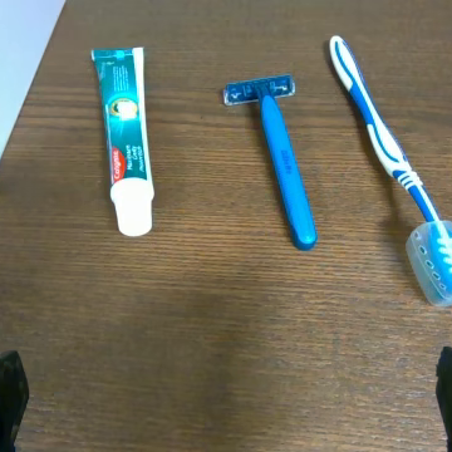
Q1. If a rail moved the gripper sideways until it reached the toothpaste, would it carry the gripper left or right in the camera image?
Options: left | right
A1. left

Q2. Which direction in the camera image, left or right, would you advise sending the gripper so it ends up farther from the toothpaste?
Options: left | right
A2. right

